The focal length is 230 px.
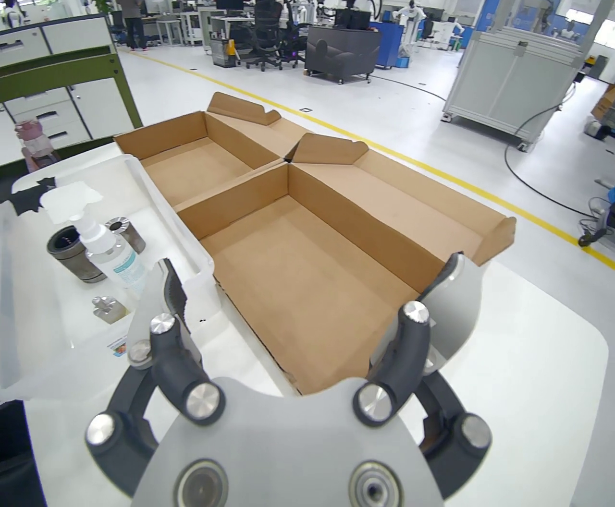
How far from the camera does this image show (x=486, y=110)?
7.382 ft

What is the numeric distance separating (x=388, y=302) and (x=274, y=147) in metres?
0.37

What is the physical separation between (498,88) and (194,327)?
10.592 ft

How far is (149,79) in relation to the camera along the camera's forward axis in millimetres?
3190

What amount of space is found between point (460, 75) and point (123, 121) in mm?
3172

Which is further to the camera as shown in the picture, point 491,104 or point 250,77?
point 250,77

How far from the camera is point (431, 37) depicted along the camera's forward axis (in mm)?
5823

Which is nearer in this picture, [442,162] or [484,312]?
[484,312]

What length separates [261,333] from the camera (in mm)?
279

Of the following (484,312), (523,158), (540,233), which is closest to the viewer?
(484,312)

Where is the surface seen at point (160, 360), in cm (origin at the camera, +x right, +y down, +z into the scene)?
(-4.4, 3.7, 7.1)

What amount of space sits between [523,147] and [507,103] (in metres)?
0.46

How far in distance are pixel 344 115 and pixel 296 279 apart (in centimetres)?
260.6

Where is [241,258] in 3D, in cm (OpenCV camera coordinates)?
(-9.1, 2.2, 35.3)

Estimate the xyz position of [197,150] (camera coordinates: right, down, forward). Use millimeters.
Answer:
(-254, -230, 560)

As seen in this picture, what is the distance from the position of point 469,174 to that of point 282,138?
1849 millimetres

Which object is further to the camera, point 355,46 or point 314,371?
point 355,46

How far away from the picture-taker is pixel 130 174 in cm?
37.8

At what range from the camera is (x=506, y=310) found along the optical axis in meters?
0.31

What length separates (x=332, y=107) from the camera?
2627mm

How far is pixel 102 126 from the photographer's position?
62.42 inches

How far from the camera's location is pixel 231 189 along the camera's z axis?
0.36 meters

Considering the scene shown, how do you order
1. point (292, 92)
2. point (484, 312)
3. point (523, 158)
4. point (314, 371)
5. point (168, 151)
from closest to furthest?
point (314, 371)
point (484, 312)
point (168, 151)
point (523, 158)
point (292, 92)
